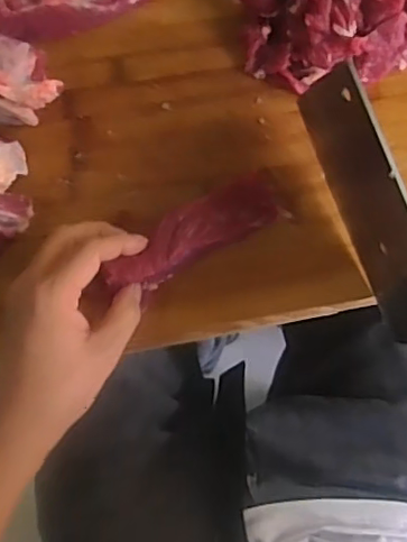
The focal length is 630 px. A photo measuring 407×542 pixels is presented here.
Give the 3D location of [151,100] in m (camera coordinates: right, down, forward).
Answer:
(-0.041, -0.135, 0.480)

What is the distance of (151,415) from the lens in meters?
0.593

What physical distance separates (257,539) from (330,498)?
0.064 meters

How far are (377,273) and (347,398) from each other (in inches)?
6.68

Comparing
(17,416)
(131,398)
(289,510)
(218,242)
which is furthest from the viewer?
(131,398)

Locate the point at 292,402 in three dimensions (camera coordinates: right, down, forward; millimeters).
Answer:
(80, 114, 586)

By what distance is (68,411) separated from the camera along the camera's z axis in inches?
15.92

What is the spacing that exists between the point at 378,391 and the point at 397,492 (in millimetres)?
79

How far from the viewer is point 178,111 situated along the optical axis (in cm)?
48.0

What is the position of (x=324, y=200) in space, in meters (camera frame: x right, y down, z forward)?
(0.091, -0.054, 0.468)

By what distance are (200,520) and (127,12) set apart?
40.1cm

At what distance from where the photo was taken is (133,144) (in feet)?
1.565

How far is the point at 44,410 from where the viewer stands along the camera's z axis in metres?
0.393

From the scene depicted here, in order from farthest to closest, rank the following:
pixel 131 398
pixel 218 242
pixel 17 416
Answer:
1. pixel 131 398
2. pixel 218 242
3. pixel 17 416

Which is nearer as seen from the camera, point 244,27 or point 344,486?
point 244,27

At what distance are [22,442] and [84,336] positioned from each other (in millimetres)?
68

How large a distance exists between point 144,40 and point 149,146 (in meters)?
0.087

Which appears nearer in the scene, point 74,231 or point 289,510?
point 74,231

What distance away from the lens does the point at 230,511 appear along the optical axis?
1.724ft

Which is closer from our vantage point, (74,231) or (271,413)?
(74,231)

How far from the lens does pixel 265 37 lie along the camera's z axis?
18.22 inches

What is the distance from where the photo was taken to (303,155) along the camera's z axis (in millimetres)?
470

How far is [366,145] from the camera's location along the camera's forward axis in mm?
378
